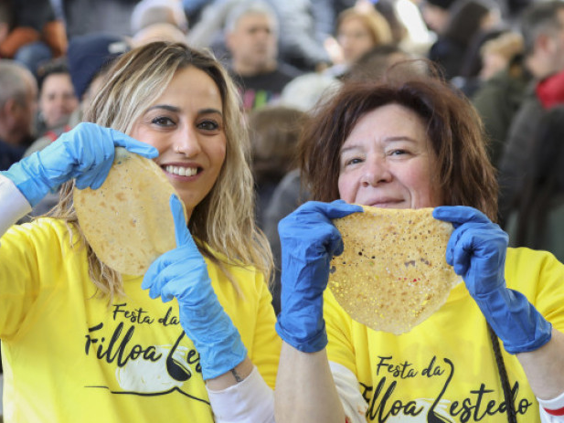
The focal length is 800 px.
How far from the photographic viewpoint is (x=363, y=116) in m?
1.77

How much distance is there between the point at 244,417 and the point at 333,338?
9.9 inches

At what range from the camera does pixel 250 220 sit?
1.94 meters

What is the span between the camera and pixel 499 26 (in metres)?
4.97

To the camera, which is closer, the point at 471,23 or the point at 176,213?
the point at 176,213

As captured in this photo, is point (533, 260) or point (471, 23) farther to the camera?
point (471, 23)

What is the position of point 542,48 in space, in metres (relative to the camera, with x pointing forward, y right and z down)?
(4.33, 1.41, -0.88)

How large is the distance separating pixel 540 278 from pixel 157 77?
2.92 ft

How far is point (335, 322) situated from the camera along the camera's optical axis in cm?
163

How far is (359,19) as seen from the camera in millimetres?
5110

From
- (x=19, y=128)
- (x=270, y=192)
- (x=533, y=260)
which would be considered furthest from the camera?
(x=19, y=128)

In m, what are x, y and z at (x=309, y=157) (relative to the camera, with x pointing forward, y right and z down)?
(1.88, 0.06, -0.13)

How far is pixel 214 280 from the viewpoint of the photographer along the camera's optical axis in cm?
169

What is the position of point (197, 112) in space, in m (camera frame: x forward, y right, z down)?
(1.71, -0.18, -0.21)

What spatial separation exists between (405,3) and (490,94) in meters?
2.25

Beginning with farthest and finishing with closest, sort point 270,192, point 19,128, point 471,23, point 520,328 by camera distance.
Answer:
point 471,23 → point 19,128 → point 270,192 → point 520,328

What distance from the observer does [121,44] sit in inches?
129

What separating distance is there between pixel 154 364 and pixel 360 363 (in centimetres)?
40

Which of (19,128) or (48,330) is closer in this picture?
(48,330)

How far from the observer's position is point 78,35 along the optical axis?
5.17 m

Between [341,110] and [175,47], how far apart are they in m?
0.39

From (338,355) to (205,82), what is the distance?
2.16 ft

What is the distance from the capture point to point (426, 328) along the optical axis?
160 centimetres
